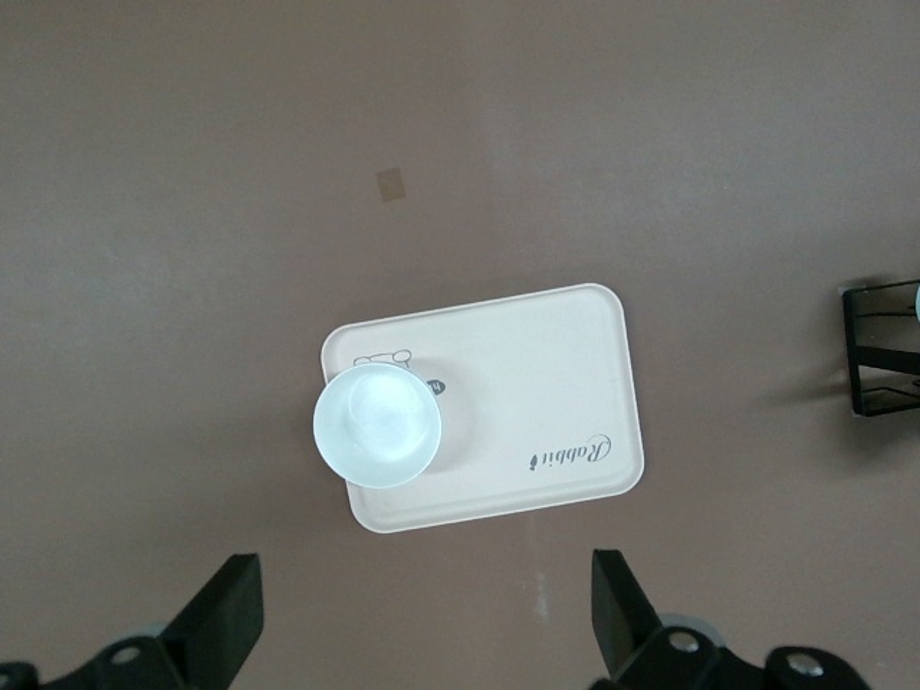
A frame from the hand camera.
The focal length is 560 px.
(1) Give me the fingertip distance to the tray at x=528, y=373. Use inches. Roughly is fine.
Solution: Roughly 16 inches
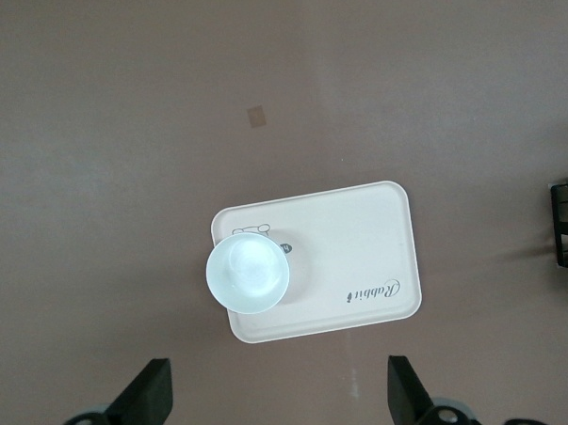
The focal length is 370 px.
(2) Give me the fingertip distance to the tray at x=346, y=240. Use inches. Roughly is fine.
Solution: Roughly 16 inches
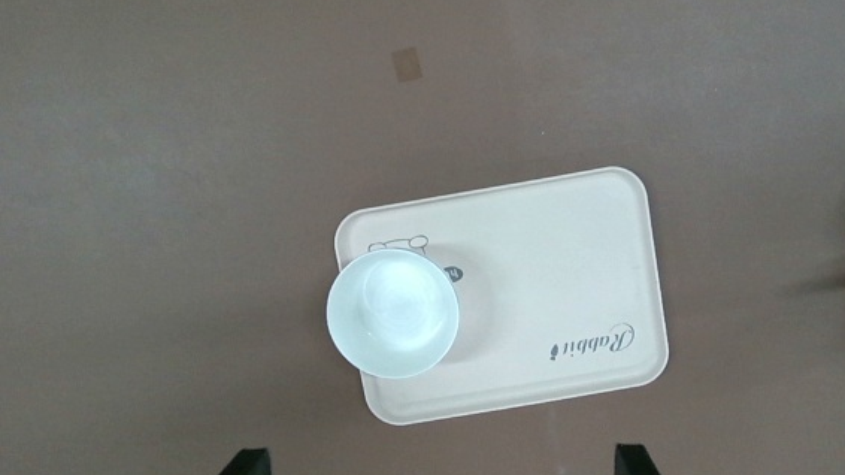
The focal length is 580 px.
(3) Give me the fingertip distance to the tray at x=548, y=260. Use inches. Roughly is fine.
Solution: Roughly 16 inches
